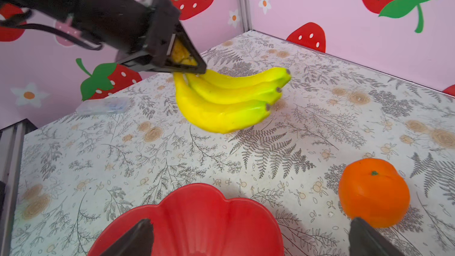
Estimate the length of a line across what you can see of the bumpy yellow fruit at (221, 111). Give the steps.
Physical size ≈ 11.4 cm
Opposite edges: (176, 95), (256, 123)
Size in pixels = √((256 − 176)² + (123 − 95)²) = 85 px
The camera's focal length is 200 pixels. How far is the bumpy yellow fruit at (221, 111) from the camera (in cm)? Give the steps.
Distance = focal length × physical size / size in pixels = 200 × 11.4 / 85 = 26.8 cm
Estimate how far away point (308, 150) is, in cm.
34.7
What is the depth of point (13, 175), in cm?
38.7
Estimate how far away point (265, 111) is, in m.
0.244
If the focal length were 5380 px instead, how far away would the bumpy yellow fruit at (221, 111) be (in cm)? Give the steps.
Distance = focal length × physical size / size in pixels = 5380 × 11.4 / 85 = 721.6 cm
